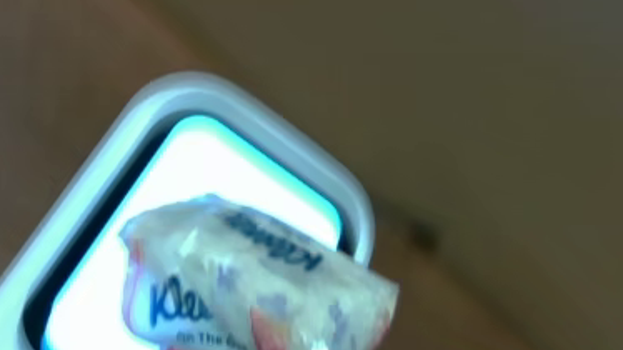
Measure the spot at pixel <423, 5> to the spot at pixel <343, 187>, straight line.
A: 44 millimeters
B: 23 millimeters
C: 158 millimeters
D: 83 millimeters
D
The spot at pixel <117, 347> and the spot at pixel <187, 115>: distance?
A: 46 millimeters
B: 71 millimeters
B
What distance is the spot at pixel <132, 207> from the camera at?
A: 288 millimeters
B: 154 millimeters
B
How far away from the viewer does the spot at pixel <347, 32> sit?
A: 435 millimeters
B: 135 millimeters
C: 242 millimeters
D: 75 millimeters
C
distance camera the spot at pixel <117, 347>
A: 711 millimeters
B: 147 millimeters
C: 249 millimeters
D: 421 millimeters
B
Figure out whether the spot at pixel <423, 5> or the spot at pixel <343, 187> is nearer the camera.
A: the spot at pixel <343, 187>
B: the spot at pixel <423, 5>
A
